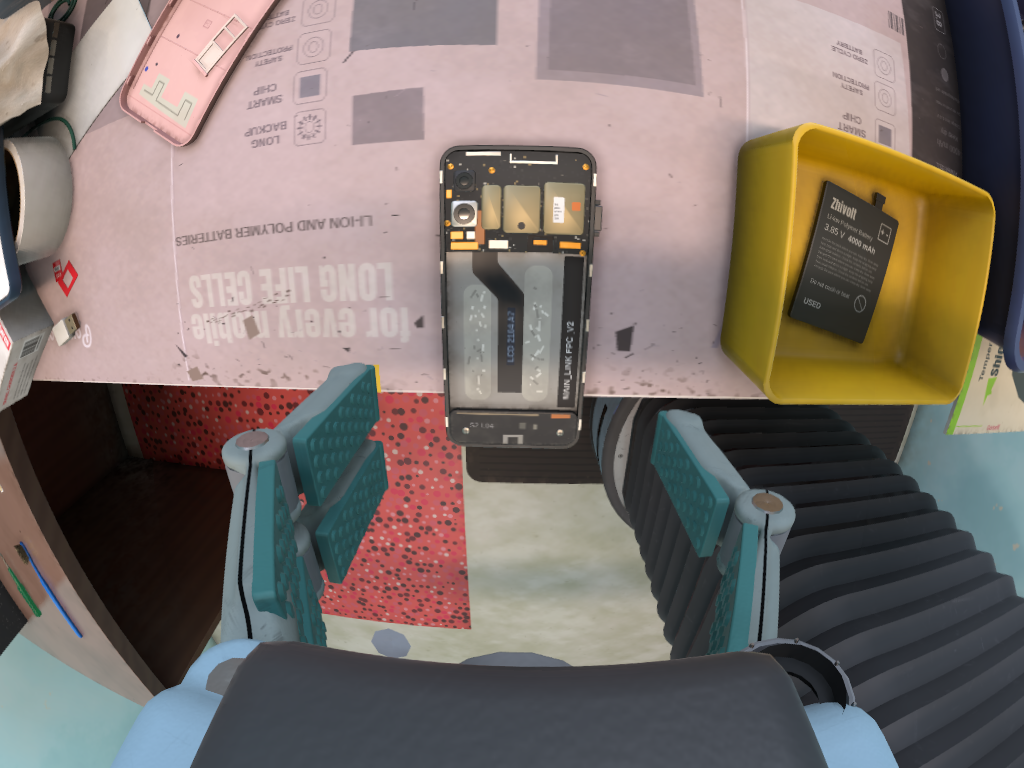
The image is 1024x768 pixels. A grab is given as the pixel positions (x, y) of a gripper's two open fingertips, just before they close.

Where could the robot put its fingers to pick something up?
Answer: [[424, 303], [607, 306]]

